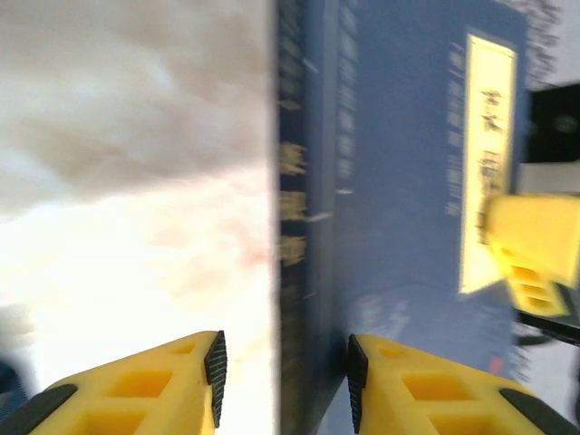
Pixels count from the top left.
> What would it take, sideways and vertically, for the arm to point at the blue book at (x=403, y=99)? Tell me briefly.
Just 3.4cm to the right and 5.8cm up.
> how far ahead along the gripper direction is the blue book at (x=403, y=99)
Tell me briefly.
Approximately 4.2cm.
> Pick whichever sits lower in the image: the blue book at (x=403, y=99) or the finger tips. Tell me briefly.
In the image, the finger tips appear lower than the blue book at (x=403, y=99).
